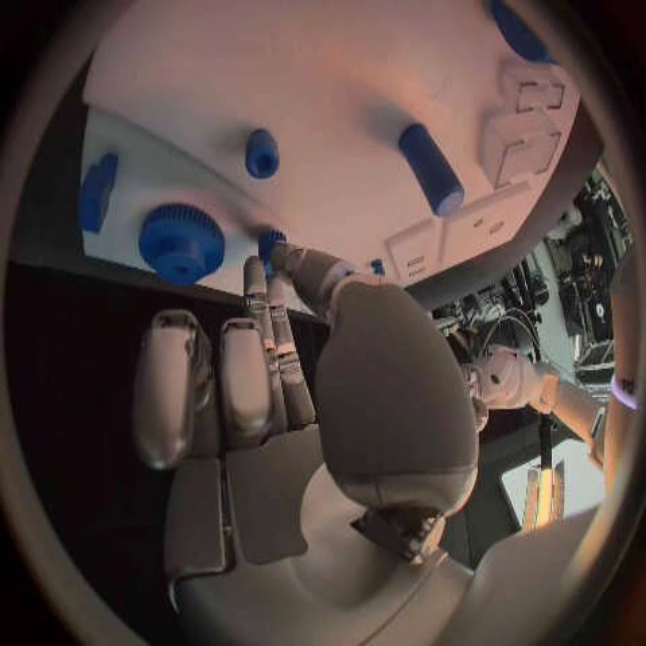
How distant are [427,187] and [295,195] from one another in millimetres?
69

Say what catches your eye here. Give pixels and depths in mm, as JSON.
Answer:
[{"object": "blue gear", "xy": [182, 241], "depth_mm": 88}, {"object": "peg", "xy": [261, 151], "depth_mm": 51}, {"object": "cylinder", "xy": [431, 167], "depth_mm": 56}]

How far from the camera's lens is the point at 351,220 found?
126 millimetres

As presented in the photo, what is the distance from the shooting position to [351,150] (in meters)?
0.072

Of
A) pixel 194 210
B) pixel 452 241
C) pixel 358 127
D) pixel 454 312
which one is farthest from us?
pixel 454 312

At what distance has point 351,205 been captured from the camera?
0.362 ft

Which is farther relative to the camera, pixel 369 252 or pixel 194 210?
pixel 369 252

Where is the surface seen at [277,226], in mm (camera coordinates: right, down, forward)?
(-28, -53, 116)

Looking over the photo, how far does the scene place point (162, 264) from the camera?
89 millimetres

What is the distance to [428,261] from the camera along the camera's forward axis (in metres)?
0.212

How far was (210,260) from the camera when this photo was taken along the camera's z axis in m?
0.114

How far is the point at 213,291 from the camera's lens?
18.1 cm

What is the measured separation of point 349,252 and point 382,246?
0.122 ft

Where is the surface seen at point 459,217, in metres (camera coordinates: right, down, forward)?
(0.138, -0.083, 0.134)

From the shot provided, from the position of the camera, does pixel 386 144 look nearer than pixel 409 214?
Yes

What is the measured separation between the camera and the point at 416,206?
121mm

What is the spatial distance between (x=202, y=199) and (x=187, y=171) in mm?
18

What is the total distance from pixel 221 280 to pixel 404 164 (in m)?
0.172
